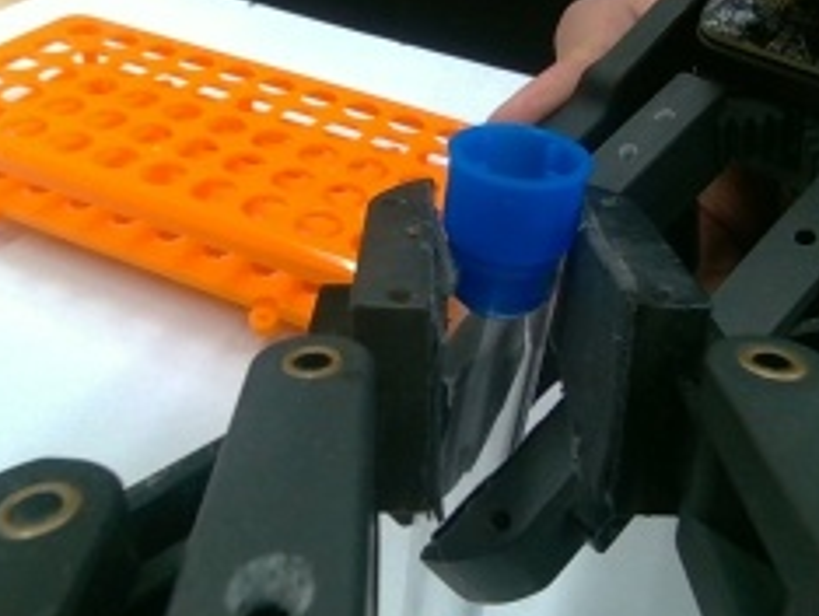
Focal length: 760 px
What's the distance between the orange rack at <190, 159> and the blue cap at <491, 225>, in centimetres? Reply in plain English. distance from the orange rack at <190, 159> to the blue cap at <491, 225> is roughly 23.8 centimetres
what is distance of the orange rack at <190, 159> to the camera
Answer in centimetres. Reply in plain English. The distance between the lens and the orange rack at <190, 159> is 30.5 centimetres.
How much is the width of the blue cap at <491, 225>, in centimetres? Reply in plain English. The physical width of the blue cap at <491, 225> comes out to 1.6 centimetres.
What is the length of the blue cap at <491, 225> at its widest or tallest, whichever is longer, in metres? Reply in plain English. Taking its longest dimension, the blue cap at <491, 225> measures about 0.024 metres.
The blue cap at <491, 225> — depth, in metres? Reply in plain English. From where the picture was taken, the blue cap at <491, 225> is about 0.091 metres away.
